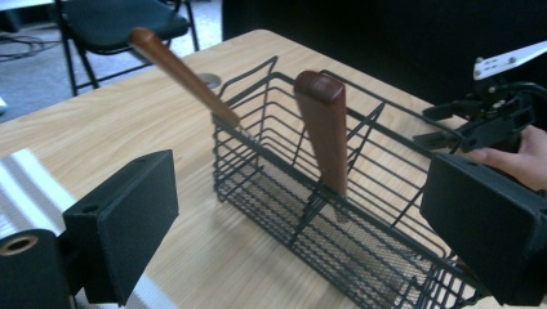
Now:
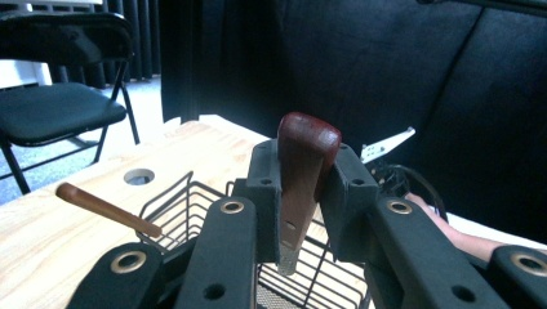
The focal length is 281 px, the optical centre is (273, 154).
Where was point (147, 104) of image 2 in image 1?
[207, 26]
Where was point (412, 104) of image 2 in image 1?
[525, 30]
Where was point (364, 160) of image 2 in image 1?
[479, 75]
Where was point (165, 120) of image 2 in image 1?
[224, 39]
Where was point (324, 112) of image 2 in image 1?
[403, 38]
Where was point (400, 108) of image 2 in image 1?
[506, 36]
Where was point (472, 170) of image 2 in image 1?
out of view
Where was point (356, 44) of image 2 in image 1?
out of view
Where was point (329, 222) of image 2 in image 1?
on the gripper
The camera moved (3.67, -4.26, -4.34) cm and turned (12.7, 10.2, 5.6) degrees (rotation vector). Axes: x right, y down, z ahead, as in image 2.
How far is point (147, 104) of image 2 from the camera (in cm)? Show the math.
Match in image 1: (207, 26)
Lens distortion: small
Corrected for the turn = (207, 26) rotated by (-12.7, -10.2, -5.6) degrees = (149, 99)
Shift in y = 99 - 104 = -5 px, too small to triangulate
Estimated depth ≈ 212.8 cm
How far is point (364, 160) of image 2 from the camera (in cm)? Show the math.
Match in image 1: (479, 75)
Lens distortion: small
Corrected for the turn = (479, 75) rotated by (-12.7, -10.2, -5.6) degrees = (400, 129)
Shift in x = 400 - 364 = 36 px
Pixels from centre = 400 - 273 = 127 px
Depth = (focal length * move right - pixels from centre * move ahead) / shift = (281 * 3.67 - 127 * (-4.34)) / 36 = (1031.27 - (-551.18)) / 36 = 1582.45 / 36 = 44.0 cm
